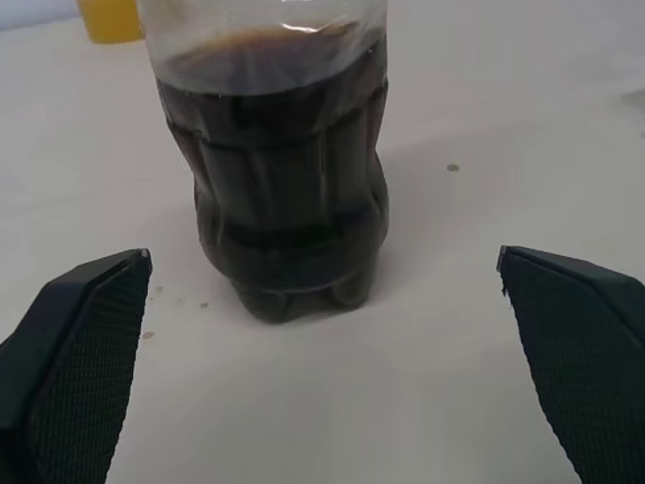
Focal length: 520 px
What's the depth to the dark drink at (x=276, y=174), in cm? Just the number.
13.5
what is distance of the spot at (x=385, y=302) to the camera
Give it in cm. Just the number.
16.8
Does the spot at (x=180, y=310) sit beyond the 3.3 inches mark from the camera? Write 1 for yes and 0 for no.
1
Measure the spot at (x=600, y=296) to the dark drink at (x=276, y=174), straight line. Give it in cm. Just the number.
8.2
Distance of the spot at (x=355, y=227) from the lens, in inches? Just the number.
6.1
